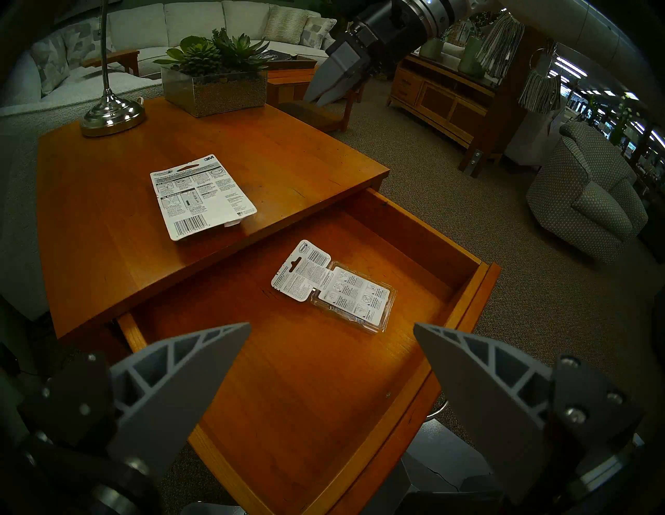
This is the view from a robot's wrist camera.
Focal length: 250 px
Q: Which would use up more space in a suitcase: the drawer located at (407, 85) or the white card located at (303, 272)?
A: the drawer
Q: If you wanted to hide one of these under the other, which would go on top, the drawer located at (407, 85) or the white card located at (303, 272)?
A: the drawer
